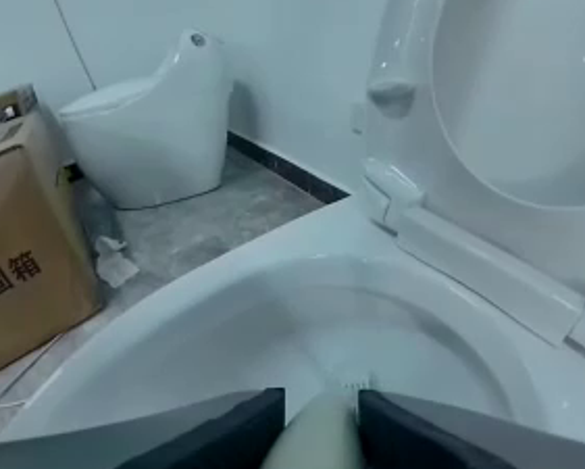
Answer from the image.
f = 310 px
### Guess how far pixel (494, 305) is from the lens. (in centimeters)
Approx. 23.3cm

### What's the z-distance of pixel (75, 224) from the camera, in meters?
Approx. 0.842m

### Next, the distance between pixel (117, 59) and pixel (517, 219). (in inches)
Approx. 71.8in

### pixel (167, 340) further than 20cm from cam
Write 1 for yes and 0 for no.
1

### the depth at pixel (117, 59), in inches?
Approx. 55.1in

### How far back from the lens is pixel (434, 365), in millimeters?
Approx. 317mm

